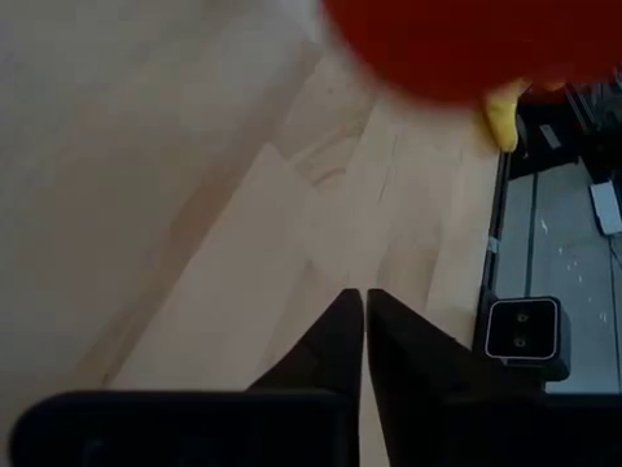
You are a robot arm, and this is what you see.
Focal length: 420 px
(1) Quick one: the surface at (x=202, y=343) nearer the lens than the surface at (x=438, y=234)? Answer yes or no.
Solution: Yes.
(2) delta depth the surface at (x=249, y=23) vs the surface at (x=333, y=339)? [inches] Reply in plain English.
Solution: The distance from the camera to the surface at (x=249, y=23) minus the distance to the surface at (x=333, y=339) comes out to 5.4 inches.
(3) How far does the camera sit from the surface at (x=552, y=279)? [inches] Reply in plain English.
Solution: The surface at (x=552, y=279) has a depth from the camera of 92.9 inches.
(4) Report the point-to-point distance between the surface at (x=438, y=234) and the surface at (x=202, y=343). [inches] Reply in plain English.
Solution: Between the surface at (x=438, y=234) and the surface at (x=202, y=343), the distance is 7.5 inches.
(5) How far is the surface at (x=333, y=339) to the surface at (x=193, y=95)? [inches] Reply in plain English.
Solution: Going straight from the surface at (x=333, y=339) to the surface at (x=193, y=95) covers 5.6 inches.
(6) i need the depth for the surface at (x=276, y=167)
[inches] Reply in plain English.
Solution: As far as I can tell, the surface at (x=276, y=167) is 7.9 inches from the camera.
(7) In this picture, how far from the camera is the surface at (x=193, y=95)? [inches] Reply in plain English.
Solution: From the viewpoint of this photo, the surface at (x=193, y=95) is 7.1 inches away.
